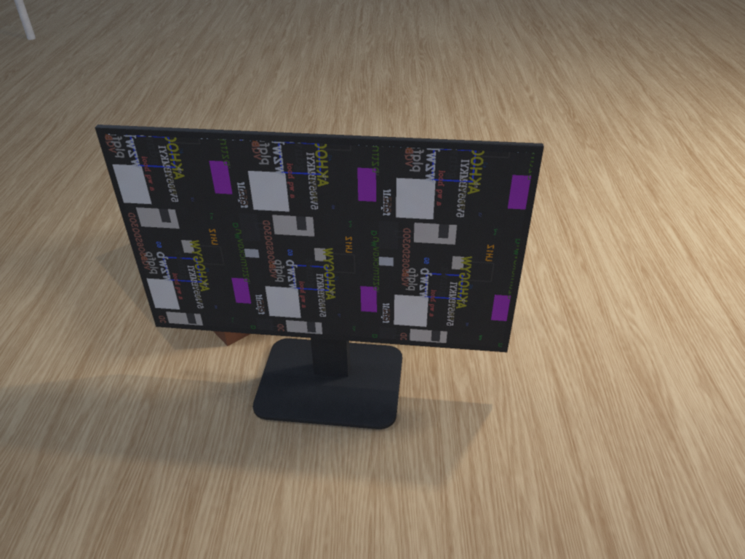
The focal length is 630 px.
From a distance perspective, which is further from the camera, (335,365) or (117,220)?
(117,220)

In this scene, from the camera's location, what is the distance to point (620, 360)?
40.47 inches

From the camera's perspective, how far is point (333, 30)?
2.39m

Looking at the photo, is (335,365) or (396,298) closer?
(396,298)

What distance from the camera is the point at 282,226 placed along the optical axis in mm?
810

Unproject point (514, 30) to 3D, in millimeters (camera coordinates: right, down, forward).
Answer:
(540, -947, 2375)

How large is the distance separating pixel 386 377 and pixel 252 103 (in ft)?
3.82

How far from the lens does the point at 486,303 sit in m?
0.85

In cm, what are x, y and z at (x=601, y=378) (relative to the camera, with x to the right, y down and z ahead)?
(36.6, 15.7, 99.9)

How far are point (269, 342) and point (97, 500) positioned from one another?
35.5 cm

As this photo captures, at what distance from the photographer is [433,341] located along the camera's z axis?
35.74 inches

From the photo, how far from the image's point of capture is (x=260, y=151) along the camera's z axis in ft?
2.45

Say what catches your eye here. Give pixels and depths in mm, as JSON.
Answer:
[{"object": "monitor", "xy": [327, 251], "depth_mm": 828}]

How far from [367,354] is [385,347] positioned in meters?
0.04

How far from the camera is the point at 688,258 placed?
4.084 ft

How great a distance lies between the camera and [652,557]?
76.8 cm

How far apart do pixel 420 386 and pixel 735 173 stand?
1045mm

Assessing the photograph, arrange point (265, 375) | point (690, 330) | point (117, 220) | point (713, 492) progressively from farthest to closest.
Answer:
1. point (117, 220)
2. point (690, 330)
3. point (265, 375)
4. point (713, 492)
